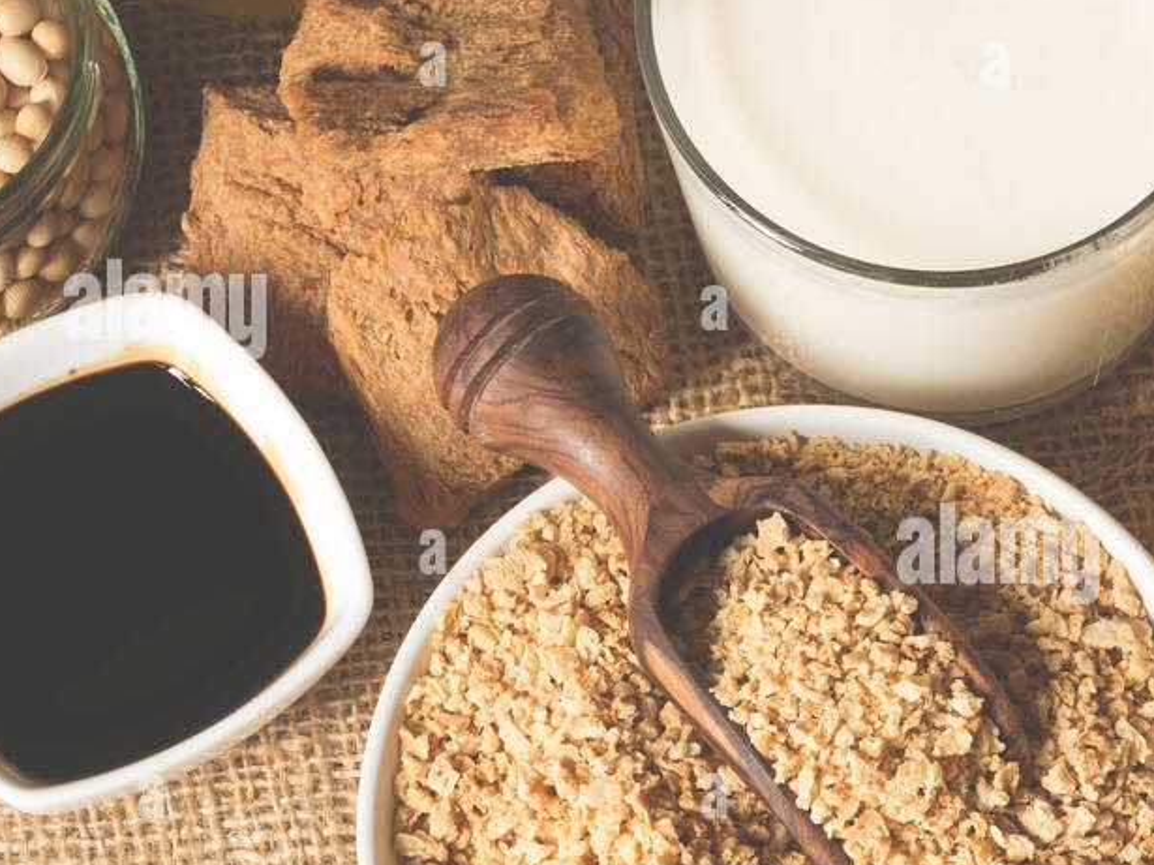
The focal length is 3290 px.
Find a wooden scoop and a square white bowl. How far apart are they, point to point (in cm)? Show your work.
Wooden scoop: pixel (655, 505), depth ≈ 54.7 cm
Square white bowl: pixel (40, 372), depth ≈ 57.7 cm
Difference in the image plane ≈ 11.3 cm
Depth difference = 57.7 - 54.7 = 3.0 cm
Straight-line distance = √(difference in the image plane² + depth difference²) = √(11.3² + 3.0²) = 11.7 cm
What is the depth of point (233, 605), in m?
0.576
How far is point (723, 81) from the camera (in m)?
0.541
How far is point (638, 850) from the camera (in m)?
0.539
